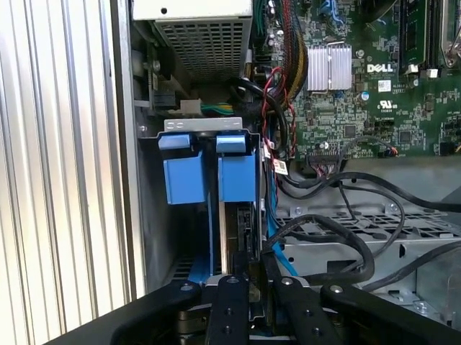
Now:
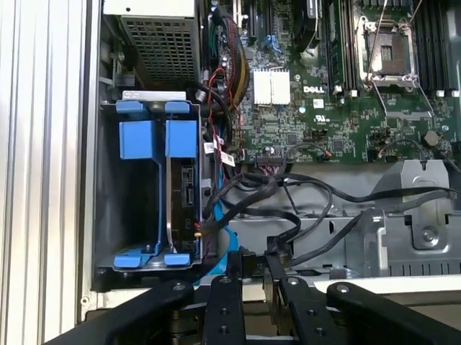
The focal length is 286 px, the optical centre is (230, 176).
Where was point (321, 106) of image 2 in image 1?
[388, 88]
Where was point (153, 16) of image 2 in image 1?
[197, 17]
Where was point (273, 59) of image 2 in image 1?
[331, 30]
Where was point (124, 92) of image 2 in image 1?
[165, 121]
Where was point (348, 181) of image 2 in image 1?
[413, 176]
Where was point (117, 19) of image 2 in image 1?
[150, 24]
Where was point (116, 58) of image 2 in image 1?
[151, 69]
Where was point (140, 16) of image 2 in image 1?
[180, 19]
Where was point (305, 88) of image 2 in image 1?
[369, 66]
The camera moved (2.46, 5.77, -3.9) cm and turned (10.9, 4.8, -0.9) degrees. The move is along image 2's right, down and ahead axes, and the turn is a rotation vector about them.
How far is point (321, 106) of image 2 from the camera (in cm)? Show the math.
Match in image 1: (388, 88)
Lens distortion: small
With the camera's turn undone = (388, 88) rotated by (-10.9, -4.8, 0.9) degrees = (354, 149)
Parallax in y = 149 − 106 = 43 px
Pixels from centre = 149 − 176 = -27 px
Depth = (focal length × move down − pixels from centre × move ahead) ÷ parallax = (286 × 5.77 − (-27) × (-3.9)) ÷ 43 = (1650.22 − 105.3) ÷ 43 = 1544.92 ÷ 43 = 35.9 cm
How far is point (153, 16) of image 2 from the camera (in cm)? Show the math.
Match in image 1: (197, 17)
Lens distortion: small
With the camera's turn undone = (197, 17) rotated by (-10.9, -4.8, 0.9) degrees = (178, 80)
Parallax in y = 80 − 16 = 64 px
Pixels from centre = 80 − 176 = -96 px
Depth = (focal length × move down − pixels from centre × move ahead) ÷ parallax = (286 × 5.77 − (-96) × (-3.9)) ÷ 64 = (1650.22 − 374.4) ÷ 64 = 1275.82 ÷ 64 = 19.9 cm
